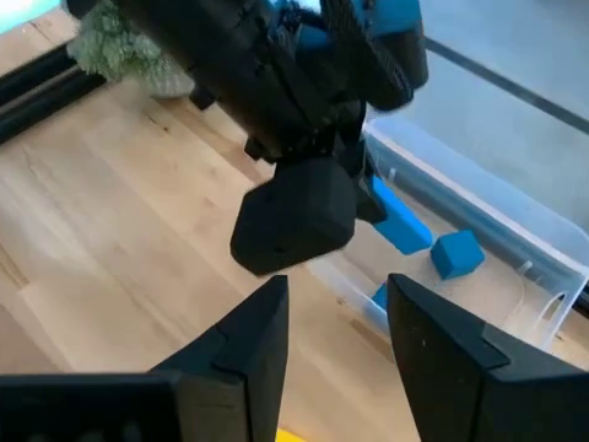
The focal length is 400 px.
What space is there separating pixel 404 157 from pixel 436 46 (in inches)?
69.46

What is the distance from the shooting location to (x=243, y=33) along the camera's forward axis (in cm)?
18.6

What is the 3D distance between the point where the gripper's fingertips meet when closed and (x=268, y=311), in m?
0.033

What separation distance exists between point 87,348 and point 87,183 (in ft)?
0.558

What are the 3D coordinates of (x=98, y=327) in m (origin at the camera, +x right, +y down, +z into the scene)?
(-0.164, 0.089, 0.336)

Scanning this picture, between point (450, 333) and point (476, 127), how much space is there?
69.08 inches

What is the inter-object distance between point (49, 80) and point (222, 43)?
0.402 m

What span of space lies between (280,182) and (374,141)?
23.2cm

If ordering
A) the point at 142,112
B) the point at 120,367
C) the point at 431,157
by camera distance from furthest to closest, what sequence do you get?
1. the point at 142,112
2. the point at 431,157
3. the point at 120,367

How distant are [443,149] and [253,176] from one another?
0.645 feet

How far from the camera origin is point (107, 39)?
370 mm

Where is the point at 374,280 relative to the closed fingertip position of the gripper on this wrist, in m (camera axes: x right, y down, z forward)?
(0.058, 0.034, 0.243)

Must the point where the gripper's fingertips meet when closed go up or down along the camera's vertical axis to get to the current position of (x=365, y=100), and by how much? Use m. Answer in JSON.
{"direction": "up", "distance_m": 0.081}

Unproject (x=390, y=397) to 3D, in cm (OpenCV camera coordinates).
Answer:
(7.4, 13.6, 30.4)

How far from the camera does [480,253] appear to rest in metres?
0.325

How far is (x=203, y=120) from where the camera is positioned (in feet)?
1.480

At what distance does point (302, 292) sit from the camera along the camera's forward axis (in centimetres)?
34.7

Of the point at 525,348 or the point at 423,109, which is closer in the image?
the point at 525,348

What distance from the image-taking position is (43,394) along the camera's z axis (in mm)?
36

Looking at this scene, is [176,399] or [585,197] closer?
[176,399]

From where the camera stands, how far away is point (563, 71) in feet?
5.811

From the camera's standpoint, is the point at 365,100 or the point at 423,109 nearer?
the point at 365,100

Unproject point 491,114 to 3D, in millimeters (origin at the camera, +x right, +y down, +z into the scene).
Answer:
(829, -447, 1651)

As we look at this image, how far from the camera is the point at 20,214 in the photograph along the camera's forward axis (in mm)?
395

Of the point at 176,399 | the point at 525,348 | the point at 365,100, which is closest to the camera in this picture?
the point at 176,399

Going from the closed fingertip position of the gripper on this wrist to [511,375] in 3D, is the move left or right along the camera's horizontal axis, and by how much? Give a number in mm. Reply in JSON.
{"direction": "right", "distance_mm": 17}

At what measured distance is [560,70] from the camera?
69.90 inches
